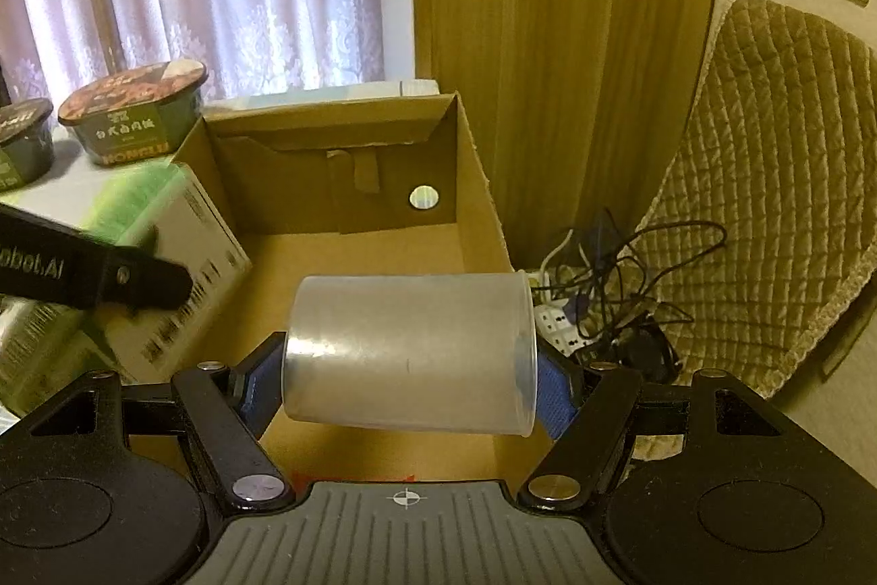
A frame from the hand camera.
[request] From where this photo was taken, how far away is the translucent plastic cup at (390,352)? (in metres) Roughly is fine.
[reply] 0.12m
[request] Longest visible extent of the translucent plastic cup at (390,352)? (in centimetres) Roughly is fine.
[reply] 6cm
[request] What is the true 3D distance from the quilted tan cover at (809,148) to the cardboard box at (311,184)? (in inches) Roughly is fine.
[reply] 23in
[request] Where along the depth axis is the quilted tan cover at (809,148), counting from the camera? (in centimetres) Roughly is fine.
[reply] 46cm
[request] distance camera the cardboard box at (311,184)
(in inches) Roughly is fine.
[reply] 17in
